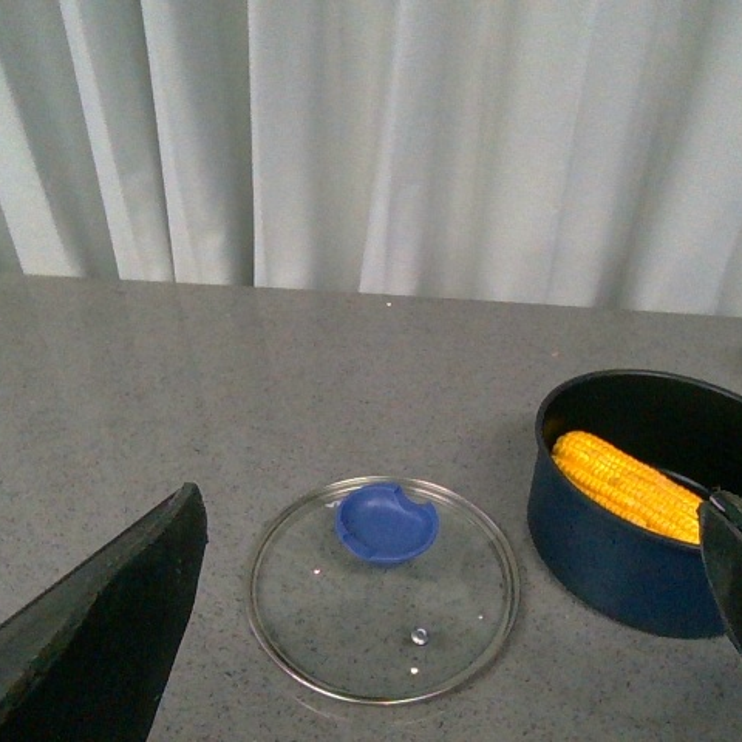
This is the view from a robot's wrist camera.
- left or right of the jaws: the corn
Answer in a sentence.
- To grasp the corn, the jaws have to slide right.
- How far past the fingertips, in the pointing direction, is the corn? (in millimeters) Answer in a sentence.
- For the fingertips to be even with the corn, the arm must advance 227 millimeters.
